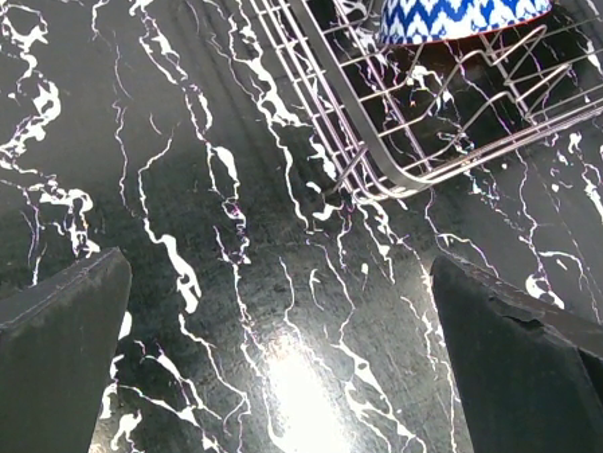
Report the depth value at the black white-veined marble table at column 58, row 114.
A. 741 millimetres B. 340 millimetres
B

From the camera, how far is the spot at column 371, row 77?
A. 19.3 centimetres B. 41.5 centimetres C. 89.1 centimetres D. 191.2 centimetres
B

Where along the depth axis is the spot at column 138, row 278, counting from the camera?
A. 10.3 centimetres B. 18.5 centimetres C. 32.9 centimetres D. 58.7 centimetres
C

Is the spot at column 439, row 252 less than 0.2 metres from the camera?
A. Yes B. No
B

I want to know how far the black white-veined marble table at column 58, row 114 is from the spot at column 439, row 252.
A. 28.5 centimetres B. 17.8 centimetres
A

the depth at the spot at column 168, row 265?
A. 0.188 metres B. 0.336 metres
B

